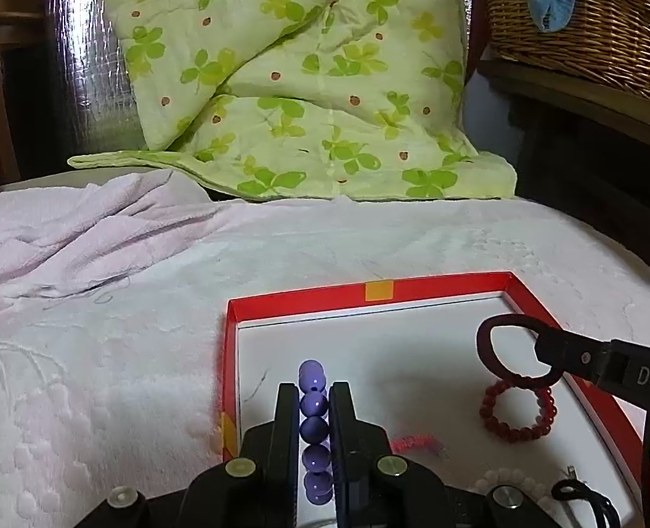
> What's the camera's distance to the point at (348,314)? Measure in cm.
32.1 cm
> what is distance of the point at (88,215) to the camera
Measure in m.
0.400 m
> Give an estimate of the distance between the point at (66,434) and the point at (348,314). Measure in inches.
9.8 in
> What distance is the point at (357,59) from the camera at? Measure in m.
0.723 m
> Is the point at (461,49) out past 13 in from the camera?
yes
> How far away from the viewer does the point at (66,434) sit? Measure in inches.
8.1 in
